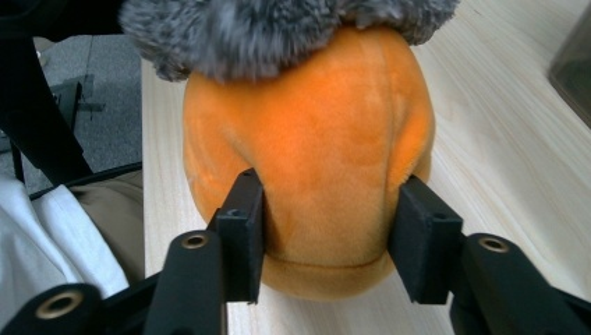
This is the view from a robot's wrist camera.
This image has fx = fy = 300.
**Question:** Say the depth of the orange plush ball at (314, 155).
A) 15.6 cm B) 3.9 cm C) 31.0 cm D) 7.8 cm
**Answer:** D) 7.8 cm

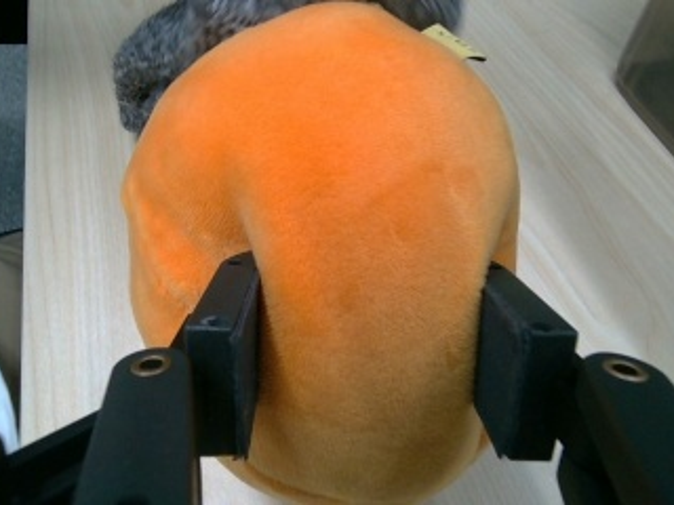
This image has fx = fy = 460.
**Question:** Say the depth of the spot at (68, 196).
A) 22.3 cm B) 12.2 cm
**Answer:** A) 22.3 cm

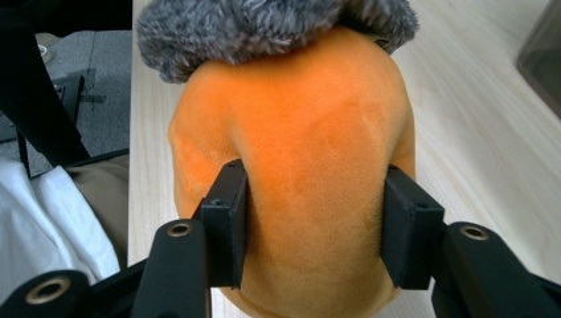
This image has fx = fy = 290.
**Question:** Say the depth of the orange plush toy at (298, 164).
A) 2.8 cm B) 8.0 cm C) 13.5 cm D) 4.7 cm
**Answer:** B) 8.0 cm

